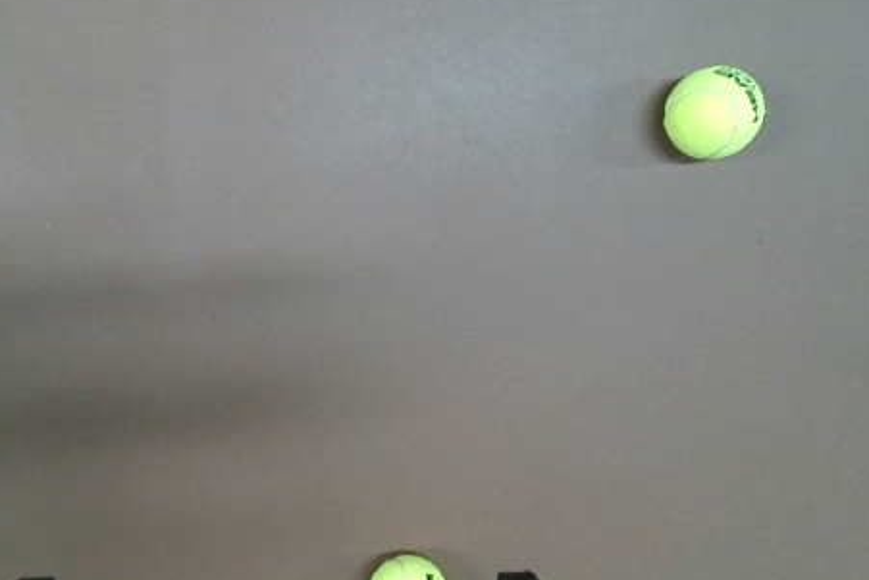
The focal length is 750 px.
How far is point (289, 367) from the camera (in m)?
0.632
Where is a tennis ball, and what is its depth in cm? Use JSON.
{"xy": [715, 106], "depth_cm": 54.0}
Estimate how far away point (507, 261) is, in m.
0.610
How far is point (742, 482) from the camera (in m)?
0.645
